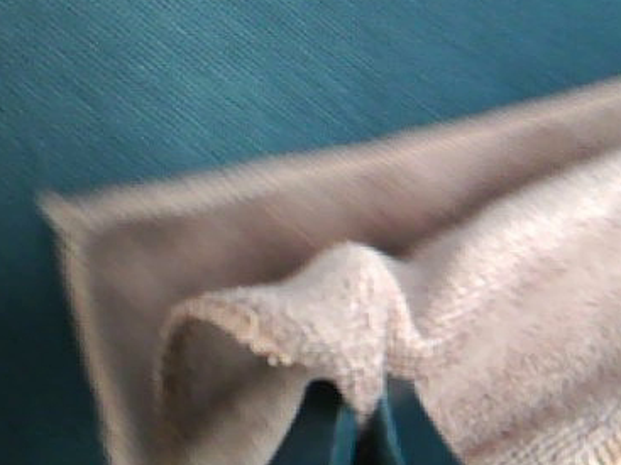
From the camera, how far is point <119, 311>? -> Around 0.206 m
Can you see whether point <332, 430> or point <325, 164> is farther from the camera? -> Point <325, 164>
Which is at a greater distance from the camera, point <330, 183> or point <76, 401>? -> Point <330, 183>
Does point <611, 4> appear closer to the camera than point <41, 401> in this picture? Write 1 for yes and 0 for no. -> 0
